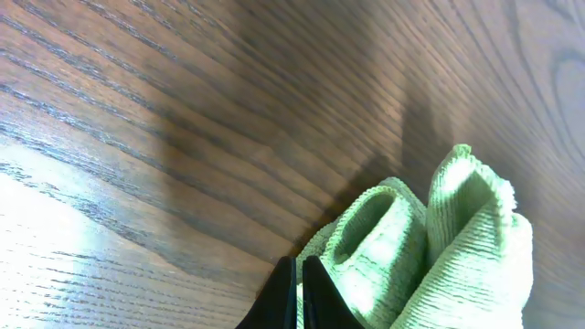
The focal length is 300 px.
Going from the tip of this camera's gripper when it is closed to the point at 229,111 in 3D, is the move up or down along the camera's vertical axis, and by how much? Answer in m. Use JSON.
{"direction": "up", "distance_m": 0.058}

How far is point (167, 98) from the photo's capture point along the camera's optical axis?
120 mm

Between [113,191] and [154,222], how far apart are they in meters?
0.021

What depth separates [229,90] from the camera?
5.15 inches

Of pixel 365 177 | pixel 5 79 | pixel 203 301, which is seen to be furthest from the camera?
pixel 365 177

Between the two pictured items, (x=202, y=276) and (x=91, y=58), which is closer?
(x=91, y=58)

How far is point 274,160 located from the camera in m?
0.148

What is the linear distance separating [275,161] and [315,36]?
64 millimetres

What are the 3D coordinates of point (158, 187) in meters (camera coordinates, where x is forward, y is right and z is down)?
(0.125, -0.058, 0.010)

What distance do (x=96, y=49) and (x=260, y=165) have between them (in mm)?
79

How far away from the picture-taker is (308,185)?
15.9 cm

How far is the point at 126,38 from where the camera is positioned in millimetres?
110

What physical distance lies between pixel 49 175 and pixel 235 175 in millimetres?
70

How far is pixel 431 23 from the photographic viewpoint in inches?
7.03

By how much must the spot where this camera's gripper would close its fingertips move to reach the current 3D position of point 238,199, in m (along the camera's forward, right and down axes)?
(0.047, -0.026, -0.017)

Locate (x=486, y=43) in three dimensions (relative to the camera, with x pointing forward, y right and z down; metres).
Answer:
(0.206, 0.135, -0.085)

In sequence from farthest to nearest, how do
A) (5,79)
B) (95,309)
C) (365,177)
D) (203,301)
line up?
(365,177) > (203,301) > (95,309) > (5,79)

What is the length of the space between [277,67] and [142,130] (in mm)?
65

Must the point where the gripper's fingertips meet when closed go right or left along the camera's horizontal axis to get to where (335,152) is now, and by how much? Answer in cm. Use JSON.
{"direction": "right", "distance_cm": 2.4}

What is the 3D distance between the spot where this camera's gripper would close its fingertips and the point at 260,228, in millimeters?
58

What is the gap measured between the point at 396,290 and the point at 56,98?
166mm

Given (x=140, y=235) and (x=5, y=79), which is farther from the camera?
(x=140, y=235)

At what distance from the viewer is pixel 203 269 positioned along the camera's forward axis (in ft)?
0.462

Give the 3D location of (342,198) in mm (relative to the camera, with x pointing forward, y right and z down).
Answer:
(172, 27, 19)

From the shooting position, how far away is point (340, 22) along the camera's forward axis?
150mm

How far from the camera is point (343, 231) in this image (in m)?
0.158

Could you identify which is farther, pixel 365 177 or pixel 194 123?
pixel 365 177
